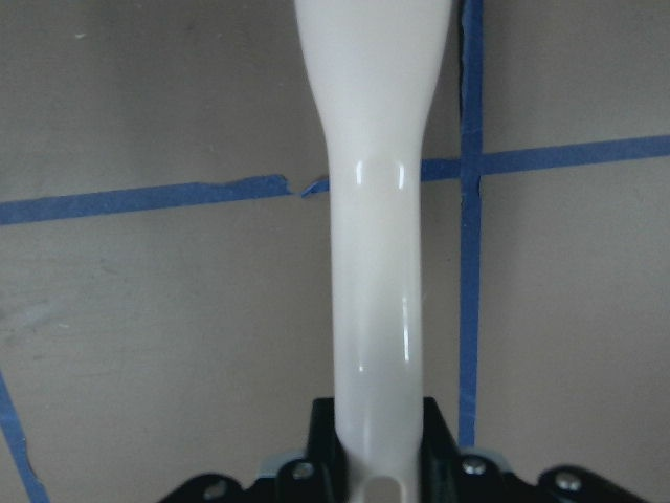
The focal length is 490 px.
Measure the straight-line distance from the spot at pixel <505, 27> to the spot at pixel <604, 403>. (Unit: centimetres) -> I get 21.3 cm.
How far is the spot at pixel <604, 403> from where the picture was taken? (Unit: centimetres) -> 27.8 cm or so.
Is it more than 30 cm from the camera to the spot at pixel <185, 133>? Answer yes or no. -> No
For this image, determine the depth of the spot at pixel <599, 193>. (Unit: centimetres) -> The camera is 23.1 cm from the spot at pixel <599, 193>.
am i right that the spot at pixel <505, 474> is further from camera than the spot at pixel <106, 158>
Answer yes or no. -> No
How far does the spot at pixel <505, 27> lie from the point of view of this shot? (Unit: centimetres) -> About 19.8 cm.
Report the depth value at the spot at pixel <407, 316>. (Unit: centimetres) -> It's roughly 13.0 cm from the lens.
